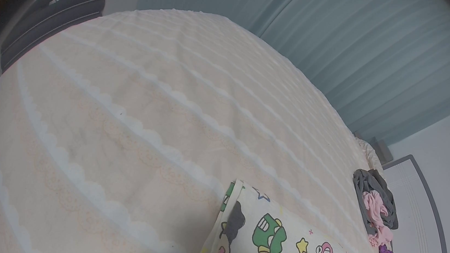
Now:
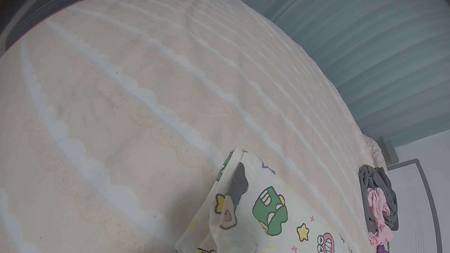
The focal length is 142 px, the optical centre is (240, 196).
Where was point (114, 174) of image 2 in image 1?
[133, 212]
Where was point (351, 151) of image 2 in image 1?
[344, 158]
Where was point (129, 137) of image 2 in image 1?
[142, 178]
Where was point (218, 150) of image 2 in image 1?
[219, 183]
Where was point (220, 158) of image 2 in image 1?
[221, 190]
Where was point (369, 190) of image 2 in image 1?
[365, 194]
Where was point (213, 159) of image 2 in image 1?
[215, 192]
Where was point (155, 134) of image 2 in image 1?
[164, 173]
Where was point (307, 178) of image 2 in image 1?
[301, 194]
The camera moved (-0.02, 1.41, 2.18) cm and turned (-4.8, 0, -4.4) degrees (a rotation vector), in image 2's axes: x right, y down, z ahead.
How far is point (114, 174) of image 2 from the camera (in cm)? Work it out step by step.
In image 1: (133, 212)
Lens distortion: too large to triangulate
Depth ~ 7.9 cm
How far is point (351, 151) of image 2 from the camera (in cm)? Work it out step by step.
In image 1: (344, 158)
Lens distortion: too large to triangulate
Depth ~ 44.6 cm
